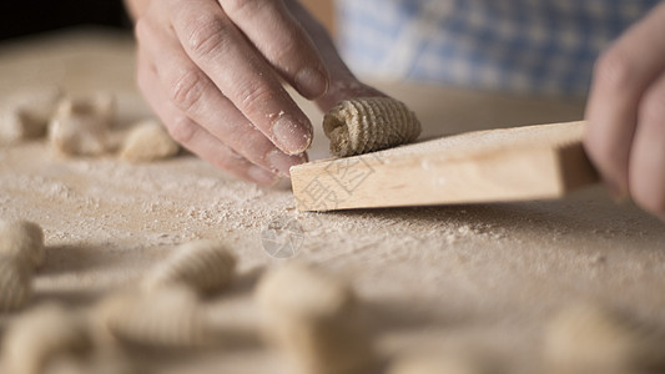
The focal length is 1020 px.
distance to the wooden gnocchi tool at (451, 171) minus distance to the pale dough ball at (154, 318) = 1.7 inches
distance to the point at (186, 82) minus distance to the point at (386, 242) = 2.1 inches
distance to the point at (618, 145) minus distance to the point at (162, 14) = -4.4 inches
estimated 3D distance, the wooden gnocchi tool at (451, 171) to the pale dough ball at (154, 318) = 4.3 inches
